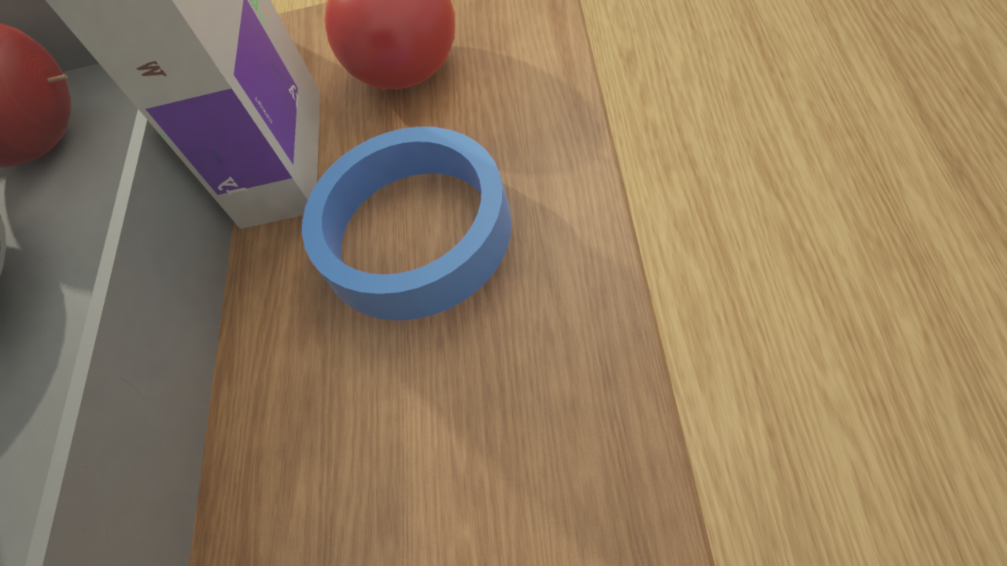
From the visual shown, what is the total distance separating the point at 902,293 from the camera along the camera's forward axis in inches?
37.60

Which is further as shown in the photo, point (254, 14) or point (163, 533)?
point (254, 14)

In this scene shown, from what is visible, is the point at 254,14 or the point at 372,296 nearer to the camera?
the point at 372,296

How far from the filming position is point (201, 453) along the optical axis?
30.6 centimetres

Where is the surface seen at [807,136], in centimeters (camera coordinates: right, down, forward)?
(47.5, -22.9, 111.9)

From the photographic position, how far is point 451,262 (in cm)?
30.5

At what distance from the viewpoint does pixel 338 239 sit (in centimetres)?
35.0

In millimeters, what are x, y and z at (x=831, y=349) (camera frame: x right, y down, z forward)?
(427, 87, 934)

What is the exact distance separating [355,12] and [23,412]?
0.246m

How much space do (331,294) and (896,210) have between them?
944 millimetres

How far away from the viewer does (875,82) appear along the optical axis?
1.150 m

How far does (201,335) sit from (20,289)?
0.422 feet

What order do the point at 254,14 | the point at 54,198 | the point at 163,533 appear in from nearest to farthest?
the point at 163,533
the point at 254,14
the point at 54,198

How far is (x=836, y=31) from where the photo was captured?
1.222 metres

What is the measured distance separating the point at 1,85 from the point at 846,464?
0.888 metres

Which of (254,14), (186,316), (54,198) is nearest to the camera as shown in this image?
(186,316)

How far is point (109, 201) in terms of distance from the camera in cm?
39.7

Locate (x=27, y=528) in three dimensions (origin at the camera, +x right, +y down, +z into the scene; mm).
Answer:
(-200, 103, 301)

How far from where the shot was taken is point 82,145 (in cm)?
42.8

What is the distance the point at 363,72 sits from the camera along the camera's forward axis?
0.373 m

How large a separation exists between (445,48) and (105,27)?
0.166 meters

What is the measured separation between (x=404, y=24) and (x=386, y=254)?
0.378ft
